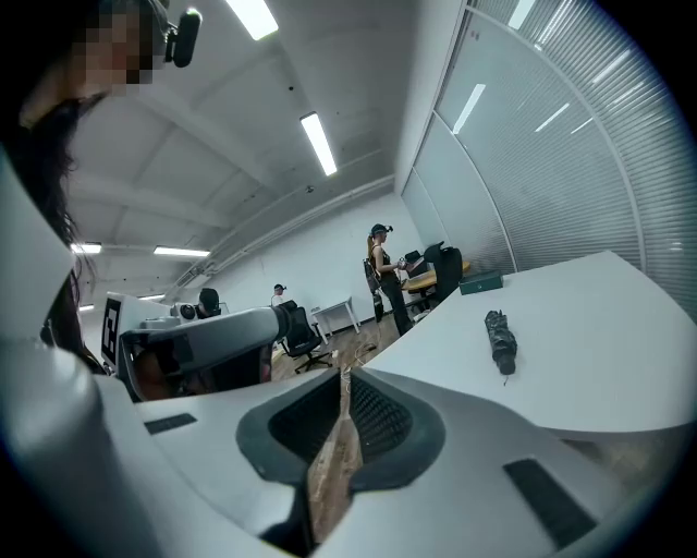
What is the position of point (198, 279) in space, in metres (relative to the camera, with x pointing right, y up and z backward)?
(-3.938, 0.013, -3.482)

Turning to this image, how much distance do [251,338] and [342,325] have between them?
11.876 ft

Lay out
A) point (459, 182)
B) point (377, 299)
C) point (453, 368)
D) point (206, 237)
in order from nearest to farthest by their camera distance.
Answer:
point (453, 368), point (459, 182), point (377, 299), point (206, 237)

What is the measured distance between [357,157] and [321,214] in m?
1.451

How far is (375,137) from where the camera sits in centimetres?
260.1

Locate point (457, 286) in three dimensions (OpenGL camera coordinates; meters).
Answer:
(0.848, -0.047, -1.137)

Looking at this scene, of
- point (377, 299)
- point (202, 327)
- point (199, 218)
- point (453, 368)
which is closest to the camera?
point (202, 327)

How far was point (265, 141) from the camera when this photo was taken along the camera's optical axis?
6.362 feet

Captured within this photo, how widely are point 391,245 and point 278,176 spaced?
2.661 m

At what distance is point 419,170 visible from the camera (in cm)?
199.9

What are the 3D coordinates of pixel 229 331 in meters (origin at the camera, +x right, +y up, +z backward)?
(-0.068, -0.030, -0.080)

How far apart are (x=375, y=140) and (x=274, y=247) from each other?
3.178 meters

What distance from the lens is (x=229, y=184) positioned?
7.865ft

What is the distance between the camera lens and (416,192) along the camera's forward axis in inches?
95.49

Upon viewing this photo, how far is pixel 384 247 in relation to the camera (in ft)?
10.909

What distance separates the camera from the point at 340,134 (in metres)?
2.339

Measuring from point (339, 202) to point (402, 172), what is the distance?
1.300m

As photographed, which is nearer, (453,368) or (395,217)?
(453,368)

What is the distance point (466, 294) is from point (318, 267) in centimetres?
303.0

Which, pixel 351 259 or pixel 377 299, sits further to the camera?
pixel 351 259

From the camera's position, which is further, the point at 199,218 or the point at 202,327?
the point at 199,218

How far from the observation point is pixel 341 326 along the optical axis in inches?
140.82

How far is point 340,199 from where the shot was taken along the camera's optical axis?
300.2 centimetres
